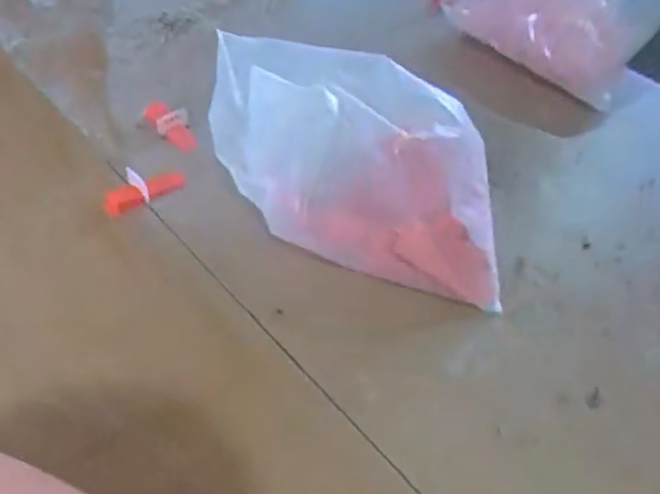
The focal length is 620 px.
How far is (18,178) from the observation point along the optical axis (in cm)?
65.8

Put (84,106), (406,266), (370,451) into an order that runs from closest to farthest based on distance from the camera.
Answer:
(370,451)
(406,266)
(84,106)

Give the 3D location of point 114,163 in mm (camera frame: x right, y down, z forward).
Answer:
(-225, -87, 647)

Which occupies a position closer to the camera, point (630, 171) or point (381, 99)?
point (381, 99)

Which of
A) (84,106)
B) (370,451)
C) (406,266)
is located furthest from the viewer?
(84,106)

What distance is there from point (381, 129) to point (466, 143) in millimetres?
77

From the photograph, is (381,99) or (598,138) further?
(598,138)

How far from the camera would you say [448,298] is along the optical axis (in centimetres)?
54.2

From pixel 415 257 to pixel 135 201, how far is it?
0.944 ft

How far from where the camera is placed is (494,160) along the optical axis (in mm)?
696

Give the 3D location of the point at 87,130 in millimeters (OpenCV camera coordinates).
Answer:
(-264, -126, 675)

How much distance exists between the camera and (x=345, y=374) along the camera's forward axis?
0.504 m

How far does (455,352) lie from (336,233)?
5.57 inches

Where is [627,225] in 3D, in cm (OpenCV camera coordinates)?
(28.4, -2.1, 59.3)

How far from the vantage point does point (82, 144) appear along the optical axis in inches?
26.34

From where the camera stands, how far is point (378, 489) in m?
0.438

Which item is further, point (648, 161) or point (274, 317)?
point (648, 161)

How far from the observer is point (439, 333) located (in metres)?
0.530

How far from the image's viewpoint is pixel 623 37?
736 mm

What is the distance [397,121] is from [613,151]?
27.7cm

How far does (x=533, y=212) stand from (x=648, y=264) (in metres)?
0.114

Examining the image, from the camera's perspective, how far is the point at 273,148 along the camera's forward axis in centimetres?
56.2

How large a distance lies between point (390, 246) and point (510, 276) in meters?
0.121
